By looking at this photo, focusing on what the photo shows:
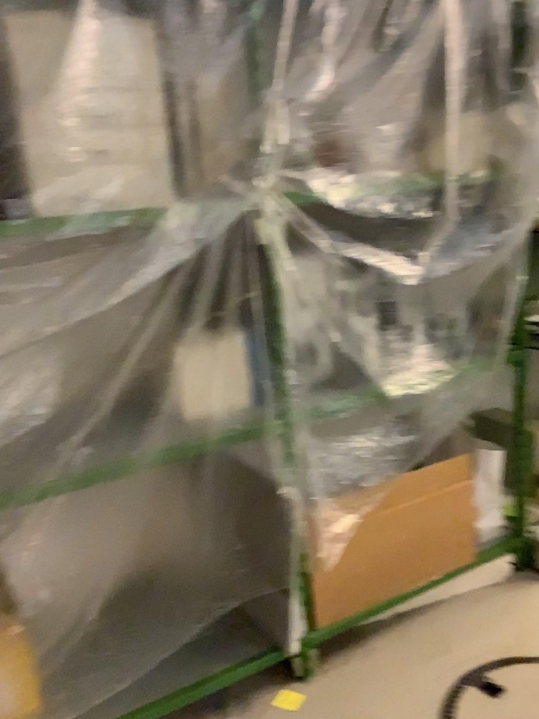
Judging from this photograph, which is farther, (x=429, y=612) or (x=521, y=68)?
(x=429, y=612)

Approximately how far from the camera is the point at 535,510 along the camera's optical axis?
280 centimetres

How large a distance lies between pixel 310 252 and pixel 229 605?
106 cm

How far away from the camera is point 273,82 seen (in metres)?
1.87

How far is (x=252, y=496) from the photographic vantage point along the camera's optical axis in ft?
6.96

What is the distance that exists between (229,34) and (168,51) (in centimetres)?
16

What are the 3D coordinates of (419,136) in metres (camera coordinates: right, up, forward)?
(0.52, 0.77, 2.49)

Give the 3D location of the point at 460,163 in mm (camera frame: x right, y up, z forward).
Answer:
(637, 653, 2407)

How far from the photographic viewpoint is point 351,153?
6.78 ft

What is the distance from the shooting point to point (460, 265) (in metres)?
2.19

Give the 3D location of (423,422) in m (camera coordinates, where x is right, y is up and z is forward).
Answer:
(0.49, -0.20, 2.31)

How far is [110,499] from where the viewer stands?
182 cm

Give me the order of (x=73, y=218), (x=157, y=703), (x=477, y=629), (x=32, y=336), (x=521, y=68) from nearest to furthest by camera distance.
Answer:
(x=32, y=336)
(x=73, y=218)
(x=157, y=703)
(x=521, y=68)
(x=477, y=629)

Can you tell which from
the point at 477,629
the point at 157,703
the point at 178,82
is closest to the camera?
the point at 178,82

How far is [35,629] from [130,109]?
1307 mm

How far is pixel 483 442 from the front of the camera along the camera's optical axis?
108 inches

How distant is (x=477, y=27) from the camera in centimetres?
218

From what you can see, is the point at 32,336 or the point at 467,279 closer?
the point at 32,336

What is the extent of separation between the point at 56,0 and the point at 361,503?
1.63 metres

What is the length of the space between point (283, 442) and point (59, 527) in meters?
0.68

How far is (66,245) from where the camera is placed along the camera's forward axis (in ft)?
5.54

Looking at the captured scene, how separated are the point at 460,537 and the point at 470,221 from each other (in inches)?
43.8

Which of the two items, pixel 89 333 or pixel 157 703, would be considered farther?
pixel 157 703
